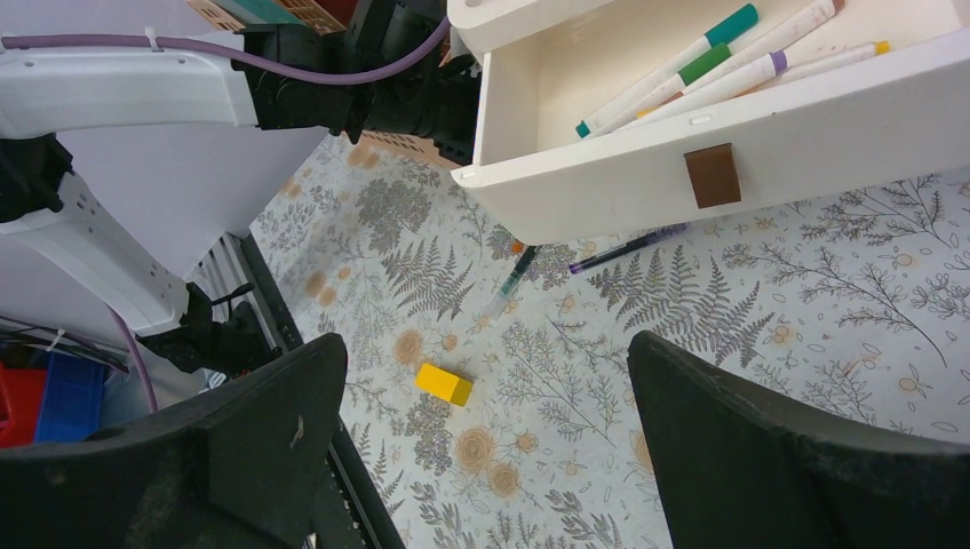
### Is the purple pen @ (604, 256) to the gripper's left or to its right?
Right.

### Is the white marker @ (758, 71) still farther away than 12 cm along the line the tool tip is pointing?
yes

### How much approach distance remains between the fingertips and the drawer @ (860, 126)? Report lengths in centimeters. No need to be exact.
10 cm from the fingertips.

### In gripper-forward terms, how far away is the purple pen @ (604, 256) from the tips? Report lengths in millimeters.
About 236 mm.

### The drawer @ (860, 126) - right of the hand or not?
yes

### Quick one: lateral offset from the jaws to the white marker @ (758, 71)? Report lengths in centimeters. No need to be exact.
For the white marker @ (758, 71): 14 cm to the right.

